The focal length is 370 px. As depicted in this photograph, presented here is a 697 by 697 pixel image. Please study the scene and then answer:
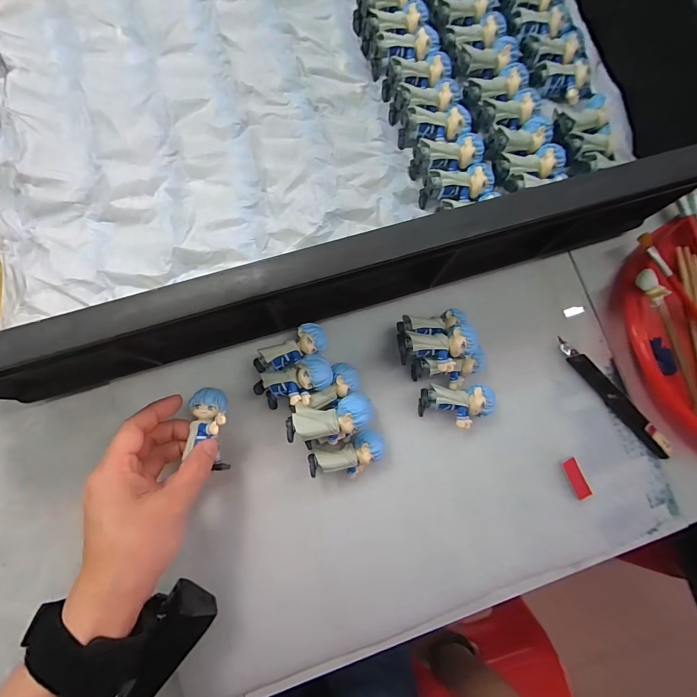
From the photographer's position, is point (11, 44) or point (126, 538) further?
point (11, 44)

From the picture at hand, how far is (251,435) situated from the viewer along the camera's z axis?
31.4 centimetres

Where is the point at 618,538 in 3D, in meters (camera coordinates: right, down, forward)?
(0.236, 0.166, 0.323)

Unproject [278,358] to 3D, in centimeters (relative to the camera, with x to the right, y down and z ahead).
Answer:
(-5.7, 0.8, 30.4)

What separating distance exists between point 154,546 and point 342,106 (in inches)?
14.62

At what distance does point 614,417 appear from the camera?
0.33m

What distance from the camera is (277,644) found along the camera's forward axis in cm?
29.9

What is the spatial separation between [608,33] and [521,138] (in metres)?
0.17

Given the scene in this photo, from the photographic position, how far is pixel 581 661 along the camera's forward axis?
1.11 meters

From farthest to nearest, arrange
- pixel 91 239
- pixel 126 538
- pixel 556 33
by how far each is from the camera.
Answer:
1. pixel 556 33
2. pixel 91 239
3. pixel 126 538

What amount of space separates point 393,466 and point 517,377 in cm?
14.0

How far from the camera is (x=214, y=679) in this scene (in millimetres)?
289

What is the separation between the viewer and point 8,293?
28.7cm

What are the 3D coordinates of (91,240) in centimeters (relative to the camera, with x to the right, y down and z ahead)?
(-20.9, -8.7, 30.1)

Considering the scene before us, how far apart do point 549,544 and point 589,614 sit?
3.565ft

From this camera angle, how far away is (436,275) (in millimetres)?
303

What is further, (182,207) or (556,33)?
(556,33)

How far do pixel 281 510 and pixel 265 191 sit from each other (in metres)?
0.27

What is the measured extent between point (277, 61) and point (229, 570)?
1.446ft

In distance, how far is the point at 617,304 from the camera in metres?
0.34

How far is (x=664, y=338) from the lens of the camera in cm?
33.1

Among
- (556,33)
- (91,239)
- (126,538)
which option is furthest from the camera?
(556,33)

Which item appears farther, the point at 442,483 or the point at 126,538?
the point at 442,483
